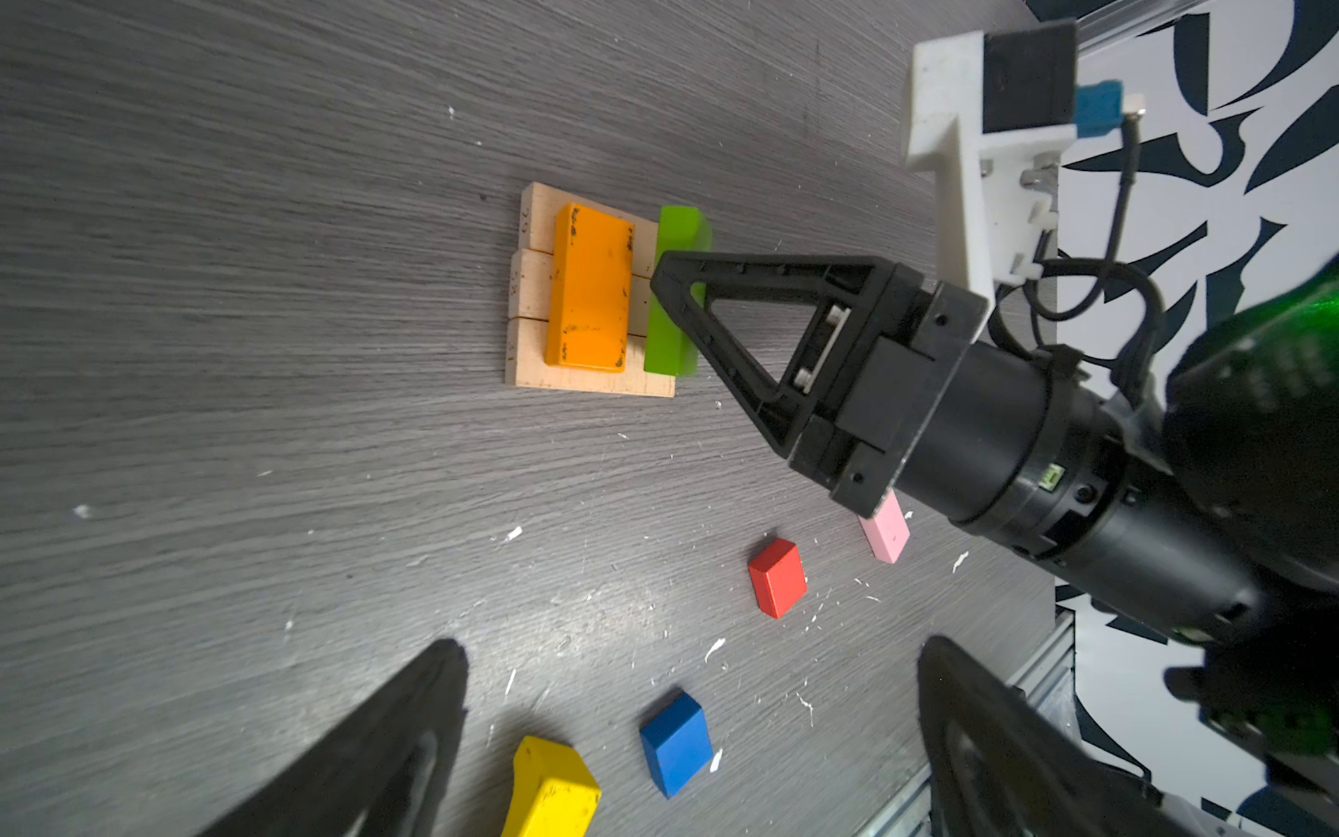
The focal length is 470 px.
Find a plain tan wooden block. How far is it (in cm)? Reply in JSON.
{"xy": [541, 199], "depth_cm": 18.4}
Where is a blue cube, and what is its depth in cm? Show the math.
Position in the image: (676, 742)
Opposite edges: (654, 718), (700, 771)
Span in the image = sqrt((700 - 654)**2 + (771 - 718)**2) = 70 px
Physical span ~ 3.5 cm
Distance from the camera = focal length * physical span / span in the image = 470 * 3.5 / 70 = 23.5 cm
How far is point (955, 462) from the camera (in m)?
0.14
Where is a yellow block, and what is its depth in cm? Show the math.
Position in the image: (555, 792)
Opposite edges: (514, 786), (599, 799)
Span in the image = sqrt((599 - 514)**2 + (799 - 786)**2) = 86 px
Physical span ~ 3.3 cm
Distance from the camera = focal length * physical span / span in the image = 470 * 3.3 / 86 = 18.0 cm
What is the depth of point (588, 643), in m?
0.21
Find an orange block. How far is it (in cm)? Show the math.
Position in the image: (593, 239)
Opposite edges: (584, 368), (596, 210)
Span in the image = sqrt((596 - 584)**2 + (368 - 210)**2) = 158 px
Physical span ~ 5.8 cm
Distance from the camera = focal length * physical span / span in the image = 470 * 5.8 / 158 = 17.3 cm
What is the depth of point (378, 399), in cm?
16.4
